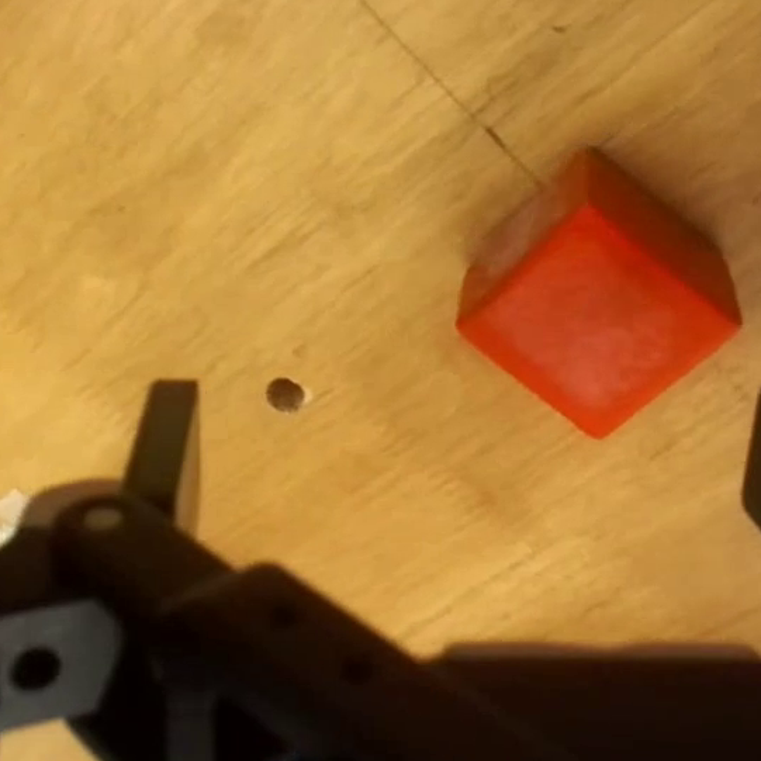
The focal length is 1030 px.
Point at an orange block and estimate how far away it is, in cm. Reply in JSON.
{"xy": [601, 311], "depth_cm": 18.7}
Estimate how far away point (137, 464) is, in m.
0.129
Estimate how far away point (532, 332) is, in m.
0.193
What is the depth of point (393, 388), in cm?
24.1
